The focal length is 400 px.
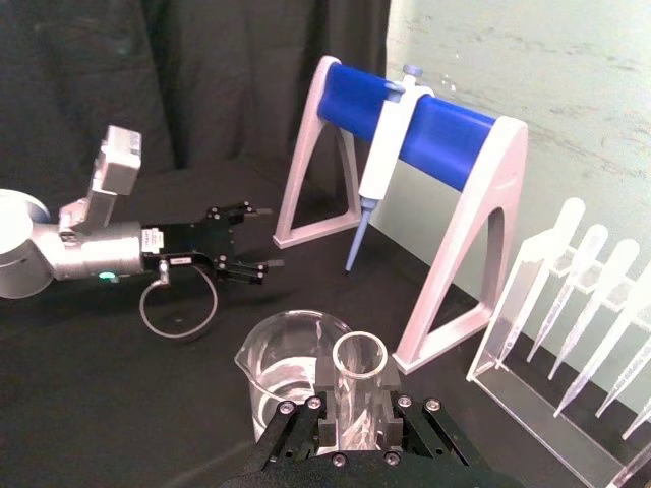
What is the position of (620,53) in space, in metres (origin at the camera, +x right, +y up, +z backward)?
(0.428, 0.277, -0.574)

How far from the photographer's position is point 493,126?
339 millimetres

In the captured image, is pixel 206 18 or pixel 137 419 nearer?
pixel 137 419

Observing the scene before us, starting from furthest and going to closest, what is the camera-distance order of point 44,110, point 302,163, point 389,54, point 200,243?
point 389,54
point 44,110
point 302,163
point 200,243

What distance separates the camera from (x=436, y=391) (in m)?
0.438

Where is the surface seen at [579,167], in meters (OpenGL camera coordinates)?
(0.425, 0.129, -0.662)

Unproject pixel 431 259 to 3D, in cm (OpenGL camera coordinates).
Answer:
(27.0, -3.8, -100.7)

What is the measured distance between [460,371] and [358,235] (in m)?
0.196

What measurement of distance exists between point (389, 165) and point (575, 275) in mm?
199

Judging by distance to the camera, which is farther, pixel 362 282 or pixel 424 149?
pixel 362 282

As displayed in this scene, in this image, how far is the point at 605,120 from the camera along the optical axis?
2.010ft

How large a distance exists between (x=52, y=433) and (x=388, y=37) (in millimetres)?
918

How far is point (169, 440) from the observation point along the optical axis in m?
0.372

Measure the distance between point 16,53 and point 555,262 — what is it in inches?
30.60

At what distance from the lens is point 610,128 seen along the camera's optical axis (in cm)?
61.0

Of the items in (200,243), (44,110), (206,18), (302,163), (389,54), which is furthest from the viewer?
(389,54)

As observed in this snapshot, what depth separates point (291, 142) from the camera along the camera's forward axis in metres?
0.927

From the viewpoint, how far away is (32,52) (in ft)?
2.006

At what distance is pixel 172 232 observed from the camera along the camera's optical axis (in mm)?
439

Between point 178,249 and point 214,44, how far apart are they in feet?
1.660

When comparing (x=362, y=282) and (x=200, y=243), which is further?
(x=362, y=282)

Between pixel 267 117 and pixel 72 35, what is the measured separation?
375mm

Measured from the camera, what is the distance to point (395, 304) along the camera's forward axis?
54.7cm
